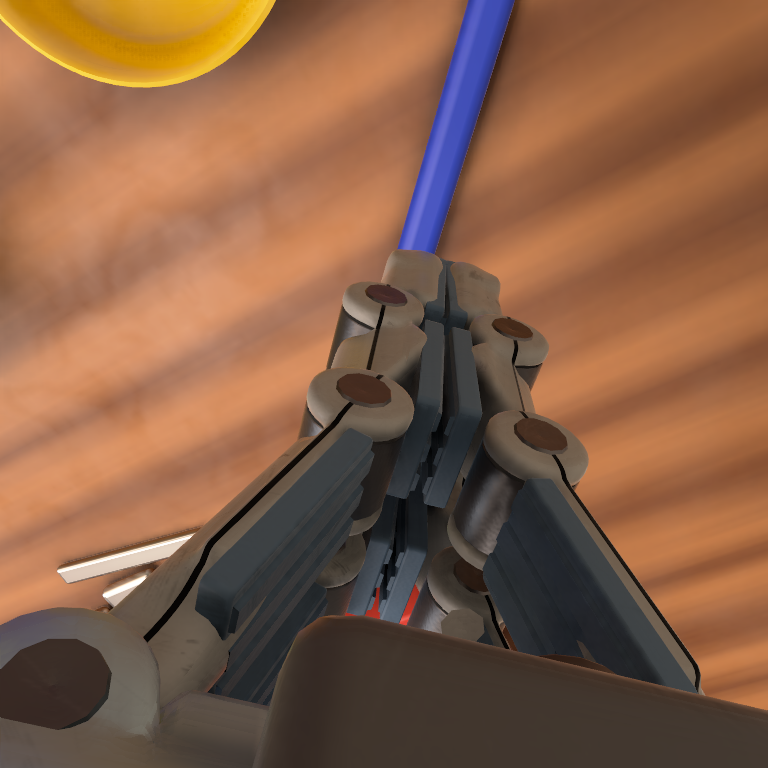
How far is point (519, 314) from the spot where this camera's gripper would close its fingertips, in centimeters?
13.3

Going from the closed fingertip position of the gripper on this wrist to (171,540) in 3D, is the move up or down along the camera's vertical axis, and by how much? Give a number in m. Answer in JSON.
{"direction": "down", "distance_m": 0.076}

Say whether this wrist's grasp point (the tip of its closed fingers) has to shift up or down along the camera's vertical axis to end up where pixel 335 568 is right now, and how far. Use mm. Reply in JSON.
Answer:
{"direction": "down", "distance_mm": 27}

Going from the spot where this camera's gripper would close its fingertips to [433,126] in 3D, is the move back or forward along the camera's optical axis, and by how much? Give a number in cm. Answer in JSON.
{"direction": "forward", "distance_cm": 8.2}

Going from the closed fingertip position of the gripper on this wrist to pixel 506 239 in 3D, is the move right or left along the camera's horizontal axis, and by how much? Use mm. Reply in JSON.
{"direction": "right", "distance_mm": 39}

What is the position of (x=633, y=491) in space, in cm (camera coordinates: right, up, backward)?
(11.2, -4.8, -31.0)

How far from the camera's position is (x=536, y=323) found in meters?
0.273

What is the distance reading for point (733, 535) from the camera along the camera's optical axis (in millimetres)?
319

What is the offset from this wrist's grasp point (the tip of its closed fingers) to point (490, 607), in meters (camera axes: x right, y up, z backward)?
(0.010, -0.034, 0.044)

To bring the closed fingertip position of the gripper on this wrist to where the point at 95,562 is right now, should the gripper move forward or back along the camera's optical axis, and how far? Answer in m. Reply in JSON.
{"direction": "forward", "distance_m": 0.200}

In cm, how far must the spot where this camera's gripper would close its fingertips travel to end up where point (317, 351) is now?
14.1

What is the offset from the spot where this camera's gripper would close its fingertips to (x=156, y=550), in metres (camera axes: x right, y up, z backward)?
(-0.119, -0.082, -0.192)

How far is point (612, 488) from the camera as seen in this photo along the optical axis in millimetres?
310

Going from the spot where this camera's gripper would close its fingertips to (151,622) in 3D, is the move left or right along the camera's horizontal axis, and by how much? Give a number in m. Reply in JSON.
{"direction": "left", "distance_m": 0.028}

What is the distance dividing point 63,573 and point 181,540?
0.071 meters

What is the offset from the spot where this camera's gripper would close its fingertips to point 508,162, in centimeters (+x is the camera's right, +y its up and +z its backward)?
(3.7, 7.8, -9.3)

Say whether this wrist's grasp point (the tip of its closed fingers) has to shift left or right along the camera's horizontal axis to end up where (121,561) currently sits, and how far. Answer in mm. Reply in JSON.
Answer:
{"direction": "left", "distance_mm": 138}

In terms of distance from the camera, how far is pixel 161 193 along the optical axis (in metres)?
0.257
